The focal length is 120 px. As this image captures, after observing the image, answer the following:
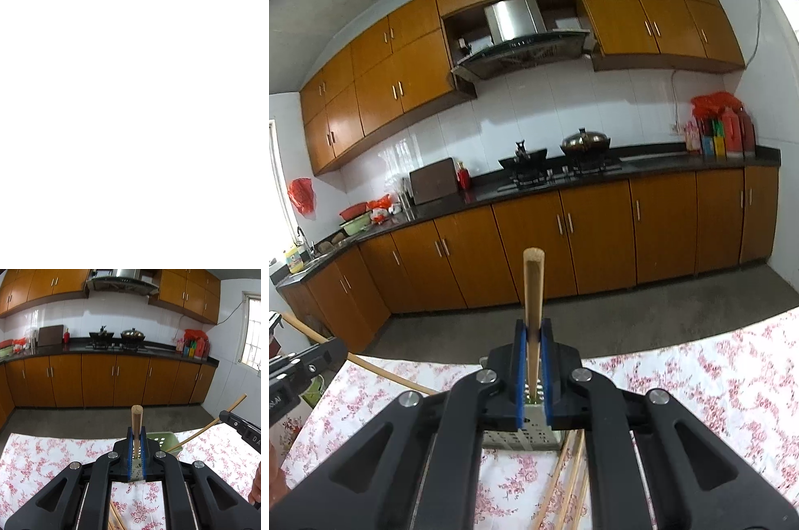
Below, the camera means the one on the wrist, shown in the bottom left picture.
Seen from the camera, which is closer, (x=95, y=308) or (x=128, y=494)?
(x=128, y=494)

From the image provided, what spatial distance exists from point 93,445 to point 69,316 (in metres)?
1.72

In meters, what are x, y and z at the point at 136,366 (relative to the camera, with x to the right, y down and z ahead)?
(0.060, -0.357, 1.308)

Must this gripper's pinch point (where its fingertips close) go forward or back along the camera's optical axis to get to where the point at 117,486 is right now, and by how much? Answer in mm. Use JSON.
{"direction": "forward", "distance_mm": 136}

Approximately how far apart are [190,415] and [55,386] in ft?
5.95

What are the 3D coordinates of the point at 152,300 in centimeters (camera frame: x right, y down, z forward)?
(27.1, -133.0, 124.9)

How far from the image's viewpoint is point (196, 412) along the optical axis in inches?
68.35

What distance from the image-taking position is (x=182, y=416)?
1.61 m

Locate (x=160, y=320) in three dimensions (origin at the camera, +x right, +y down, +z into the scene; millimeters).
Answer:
(439, -1182, 1550)

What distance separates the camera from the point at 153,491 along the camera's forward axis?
259mm

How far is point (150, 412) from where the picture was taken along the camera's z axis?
1.59m

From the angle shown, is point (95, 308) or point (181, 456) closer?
point (181, 456)

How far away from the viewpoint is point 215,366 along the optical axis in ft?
4.93

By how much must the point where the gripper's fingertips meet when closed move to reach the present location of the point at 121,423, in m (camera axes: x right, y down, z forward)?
(-0.112, 0.229, 1.241)

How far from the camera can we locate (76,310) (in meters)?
1.25

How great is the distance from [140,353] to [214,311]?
1.49 meters

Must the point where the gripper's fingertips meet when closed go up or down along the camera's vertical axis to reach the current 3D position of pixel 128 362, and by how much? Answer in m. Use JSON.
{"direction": "up", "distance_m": 0.428}

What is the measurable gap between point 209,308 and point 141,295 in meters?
1.03

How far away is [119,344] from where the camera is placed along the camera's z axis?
1.32m

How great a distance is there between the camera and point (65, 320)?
1.28 m

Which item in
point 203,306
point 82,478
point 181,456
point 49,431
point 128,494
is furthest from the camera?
point 203,306

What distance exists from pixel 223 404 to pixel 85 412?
1915mm

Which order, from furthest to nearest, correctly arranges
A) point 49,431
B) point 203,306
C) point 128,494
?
1. point 203,306
2. point 49,431
3. point 128,494

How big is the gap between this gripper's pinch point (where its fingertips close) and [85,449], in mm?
292

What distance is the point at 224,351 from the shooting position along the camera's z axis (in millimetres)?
1342

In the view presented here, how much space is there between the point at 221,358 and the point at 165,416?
1.23 m
